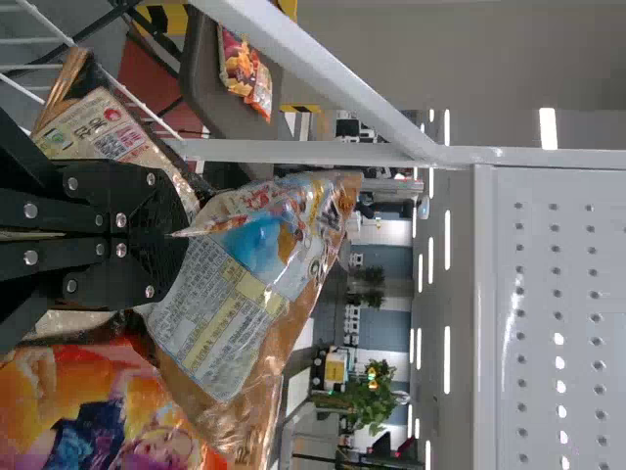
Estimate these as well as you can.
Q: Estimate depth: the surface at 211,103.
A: approx. 1.027m
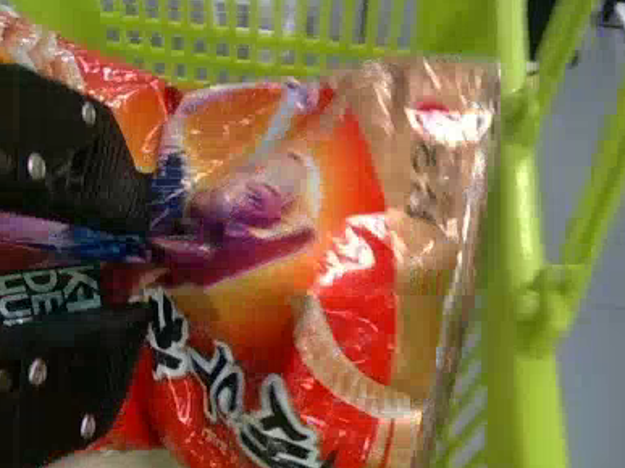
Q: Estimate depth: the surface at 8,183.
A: approx. 0.134m
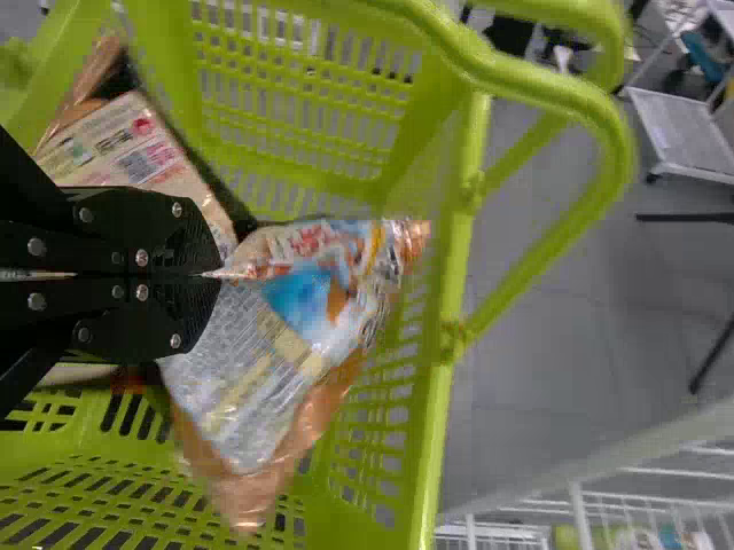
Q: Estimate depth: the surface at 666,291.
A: approx. 1.503m
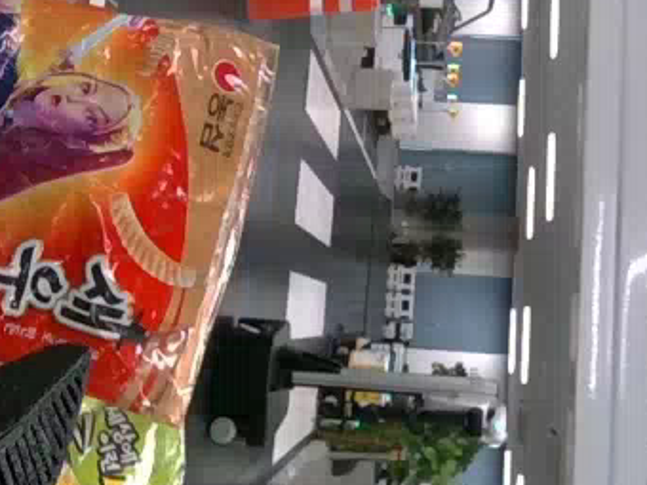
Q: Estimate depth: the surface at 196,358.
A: approx. 0.319m
